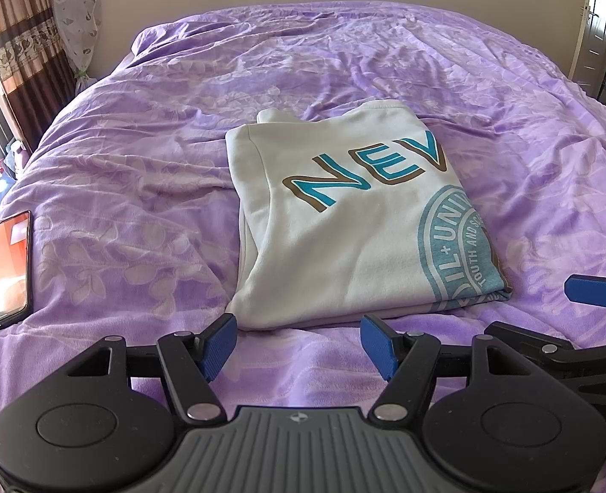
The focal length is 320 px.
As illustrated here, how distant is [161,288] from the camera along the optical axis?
23.0 cm

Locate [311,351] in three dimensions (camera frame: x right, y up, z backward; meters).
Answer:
(0.005, -0.063, -0.185)

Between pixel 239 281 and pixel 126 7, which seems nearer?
pixel 239 281

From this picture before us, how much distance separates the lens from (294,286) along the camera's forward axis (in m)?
0.248

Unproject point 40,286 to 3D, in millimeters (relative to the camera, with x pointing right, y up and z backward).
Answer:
(-216, -33, -194)

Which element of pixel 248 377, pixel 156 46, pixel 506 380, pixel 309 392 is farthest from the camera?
pixel 156 46

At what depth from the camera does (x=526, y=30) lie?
1.552 metres

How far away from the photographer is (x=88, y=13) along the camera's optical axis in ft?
3.802

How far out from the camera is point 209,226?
300mm

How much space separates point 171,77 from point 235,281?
504 millimetres

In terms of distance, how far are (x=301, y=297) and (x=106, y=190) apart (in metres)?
0.235

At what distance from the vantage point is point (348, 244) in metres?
0.268

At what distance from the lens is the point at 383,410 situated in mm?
60

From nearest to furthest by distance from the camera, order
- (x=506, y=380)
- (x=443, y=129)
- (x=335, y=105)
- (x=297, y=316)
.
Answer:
(x=506, y=380), (x=297, y=316), (x=443, y=129), (x=335, y=105)

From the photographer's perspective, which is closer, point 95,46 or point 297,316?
point 297,316

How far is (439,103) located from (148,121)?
502 millimetres

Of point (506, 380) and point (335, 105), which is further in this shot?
point (335, 105)

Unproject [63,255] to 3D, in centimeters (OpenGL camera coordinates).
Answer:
(-20.7, -0.8, -21.8)

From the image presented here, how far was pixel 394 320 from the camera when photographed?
240mm

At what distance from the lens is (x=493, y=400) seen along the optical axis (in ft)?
0.188

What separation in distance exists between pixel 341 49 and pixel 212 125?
42.1 cm

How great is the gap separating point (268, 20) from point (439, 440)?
1.121 meters

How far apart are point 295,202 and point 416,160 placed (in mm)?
151
